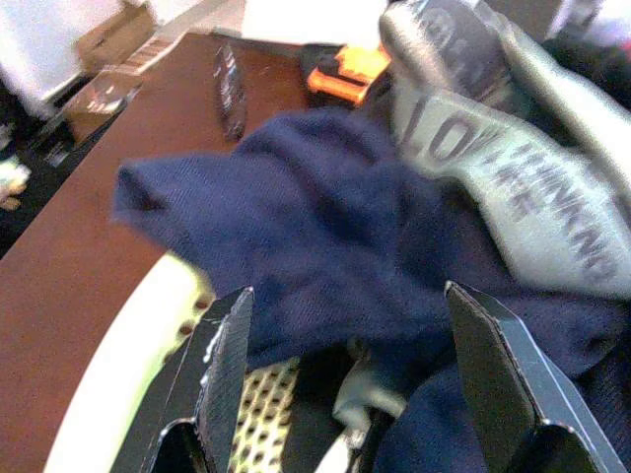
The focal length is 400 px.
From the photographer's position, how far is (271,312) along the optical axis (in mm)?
134

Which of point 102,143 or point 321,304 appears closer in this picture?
point 321,304

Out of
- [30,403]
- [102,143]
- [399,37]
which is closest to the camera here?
[399,37]

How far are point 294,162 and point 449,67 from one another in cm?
6.6

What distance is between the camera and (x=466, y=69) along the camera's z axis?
0.426 ft

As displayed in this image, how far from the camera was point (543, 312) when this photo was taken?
0.371 ft

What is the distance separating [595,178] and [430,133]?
5.3cm

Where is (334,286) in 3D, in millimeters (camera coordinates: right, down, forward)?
(5, 18, 136)

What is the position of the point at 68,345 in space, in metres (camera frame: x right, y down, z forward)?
(-0.134, 0.060, 0.211)

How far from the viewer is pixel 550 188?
109 mm

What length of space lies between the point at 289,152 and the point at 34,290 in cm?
18.6

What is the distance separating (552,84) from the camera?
4.57 inches

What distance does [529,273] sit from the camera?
4.54 inches

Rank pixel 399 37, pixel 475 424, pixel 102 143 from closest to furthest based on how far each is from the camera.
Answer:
pixel 475 424 → pixel 399 37 → pixel 102 143

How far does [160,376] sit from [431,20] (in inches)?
5.11

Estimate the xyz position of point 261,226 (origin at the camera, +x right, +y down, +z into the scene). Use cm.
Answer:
(-2.1, -0.3, 14.4)

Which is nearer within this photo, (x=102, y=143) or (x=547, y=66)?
(x=547, y=66)

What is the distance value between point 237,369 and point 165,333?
0.046 metres

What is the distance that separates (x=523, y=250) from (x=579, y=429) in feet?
0.194

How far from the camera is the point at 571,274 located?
0.110 metres

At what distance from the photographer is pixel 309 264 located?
14.1 centimetres

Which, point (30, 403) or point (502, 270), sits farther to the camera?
point (30, 403)

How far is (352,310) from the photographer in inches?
5.17
